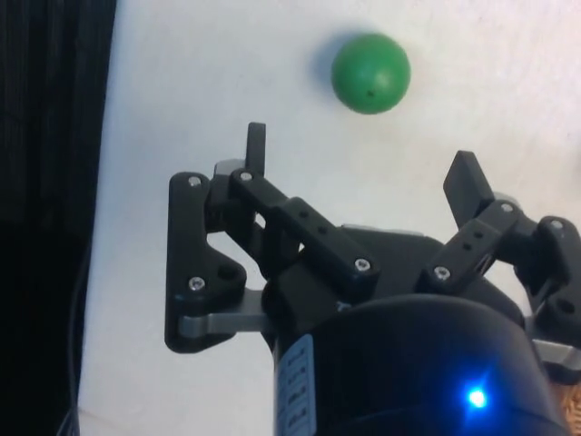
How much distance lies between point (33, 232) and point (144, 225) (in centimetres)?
109.9

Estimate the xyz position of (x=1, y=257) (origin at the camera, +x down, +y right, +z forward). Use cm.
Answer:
(7.1, -70.0, 134.0)

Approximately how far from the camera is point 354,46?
29.8 cm

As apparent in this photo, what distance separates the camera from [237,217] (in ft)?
0.59

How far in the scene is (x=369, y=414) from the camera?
0.10m

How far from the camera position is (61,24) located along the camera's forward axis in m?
1.06

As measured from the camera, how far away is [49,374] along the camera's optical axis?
1227 mm

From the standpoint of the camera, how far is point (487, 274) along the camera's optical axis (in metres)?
0.43

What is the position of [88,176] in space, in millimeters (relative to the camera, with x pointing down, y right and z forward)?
(-117, -462, 1260)

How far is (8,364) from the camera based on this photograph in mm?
1181

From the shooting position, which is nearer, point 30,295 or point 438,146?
point 438,146

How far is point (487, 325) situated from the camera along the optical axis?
0.12m

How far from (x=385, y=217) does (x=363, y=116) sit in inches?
3.23

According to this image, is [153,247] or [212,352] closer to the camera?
[153,247]

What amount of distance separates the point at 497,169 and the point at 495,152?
14 millimetres

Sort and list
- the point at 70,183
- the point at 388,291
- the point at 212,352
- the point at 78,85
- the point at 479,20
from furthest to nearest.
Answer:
the point at 70,183 > the point at 78,85 > the point at 212,352 > the point at 479,20 > the point at 388,291

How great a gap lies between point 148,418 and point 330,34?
412 mm
